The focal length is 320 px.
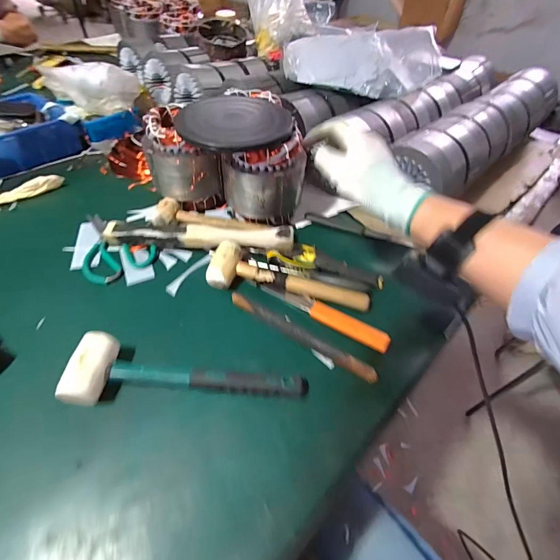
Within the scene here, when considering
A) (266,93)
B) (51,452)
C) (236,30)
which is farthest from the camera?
(236,30)

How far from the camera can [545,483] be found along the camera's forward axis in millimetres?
946

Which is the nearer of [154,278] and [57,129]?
[154,278]

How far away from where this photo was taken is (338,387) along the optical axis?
0.42 meters

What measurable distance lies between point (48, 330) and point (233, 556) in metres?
0.38

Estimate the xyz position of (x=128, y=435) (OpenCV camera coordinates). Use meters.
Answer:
(-0.179, 0.183, 0.379)

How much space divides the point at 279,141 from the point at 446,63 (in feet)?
2.37

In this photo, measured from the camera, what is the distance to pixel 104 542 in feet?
1.02

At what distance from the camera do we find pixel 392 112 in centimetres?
72.8

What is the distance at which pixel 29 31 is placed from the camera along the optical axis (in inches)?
47.50

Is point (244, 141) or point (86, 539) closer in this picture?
point (86, 539)

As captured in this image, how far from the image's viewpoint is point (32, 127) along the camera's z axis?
705 mm

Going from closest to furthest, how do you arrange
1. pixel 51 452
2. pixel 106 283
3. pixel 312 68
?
1. pixel 51 452
2. pixel 106 283
3. pixel 312 68

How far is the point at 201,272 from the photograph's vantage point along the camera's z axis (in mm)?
544

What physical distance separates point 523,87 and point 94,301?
1.15 metres

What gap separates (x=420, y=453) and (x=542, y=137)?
3.556 ft

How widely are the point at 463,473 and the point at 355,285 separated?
3.133 ft

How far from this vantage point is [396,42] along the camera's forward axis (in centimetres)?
80.3

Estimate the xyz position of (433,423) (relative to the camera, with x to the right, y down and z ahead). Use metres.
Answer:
(0.541, 0.506, 1.133)

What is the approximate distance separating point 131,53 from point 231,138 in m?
0.72

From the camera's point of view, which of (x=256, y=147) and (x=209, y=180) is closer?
(x=256, y=147)

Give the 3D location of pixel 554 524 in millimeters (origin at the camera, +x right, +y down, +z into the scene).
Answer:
(791, 705, 928)

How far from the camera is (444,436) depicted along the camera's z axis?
1112 mm
